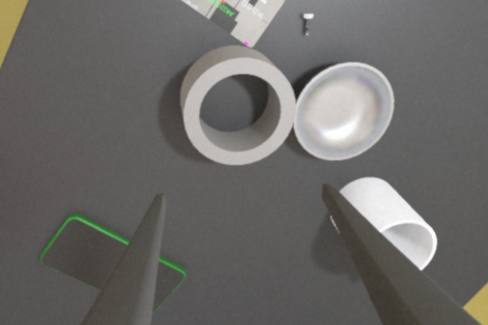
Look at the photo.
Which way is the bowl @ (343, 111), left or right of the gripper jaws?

Right.

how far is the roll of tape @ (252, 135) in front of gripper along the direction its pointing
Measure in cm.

Approx. 28.1 cm.

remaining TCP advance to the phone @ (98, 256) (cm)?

Approx. 28.4 cm.

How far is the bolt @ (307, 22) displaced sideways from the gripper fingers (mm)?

Right by 85 mm.

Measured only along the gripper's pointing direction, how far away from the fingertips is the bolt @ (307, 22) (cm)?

Approx. 29.8 cm.

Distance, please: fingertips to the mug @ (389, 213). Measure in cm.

Approx. 34.3 cm.

